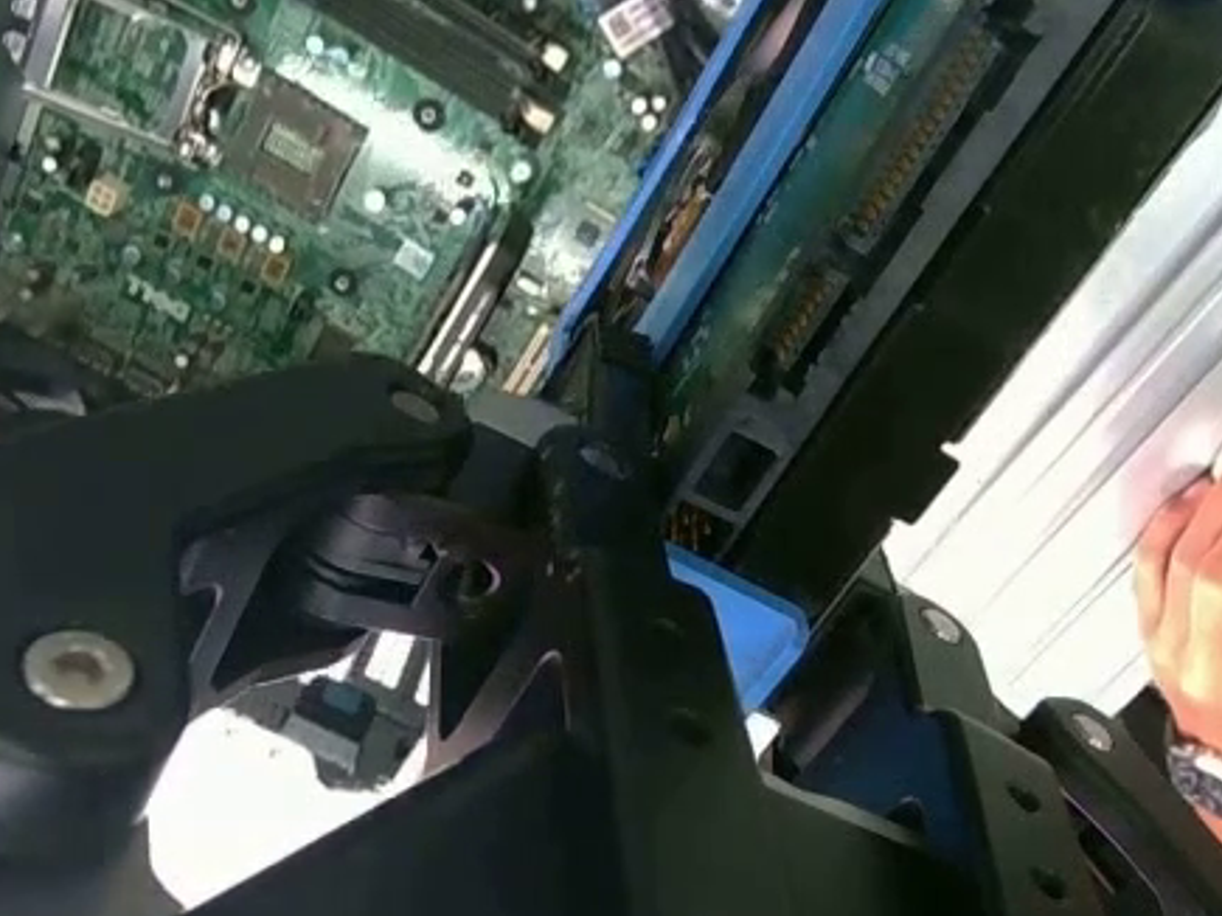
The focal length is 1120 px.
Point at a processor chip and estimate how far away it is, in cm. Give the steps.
Position in the image: (296, 147)
Endpoints: (244, 120), (343, 173)
Size in pixels = sqrt((343 - 244)**2 + (173 - 120)**2) = 112 px
Real size ~ 4.0 cm
Distance = focal length * real size / size in pixels = 1120 * 4.0 / 112 = 40.0 cm
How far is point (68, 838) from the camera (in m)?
0.067
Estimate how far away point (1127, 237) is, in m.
0.435
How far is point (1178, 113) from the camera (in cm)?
10.6
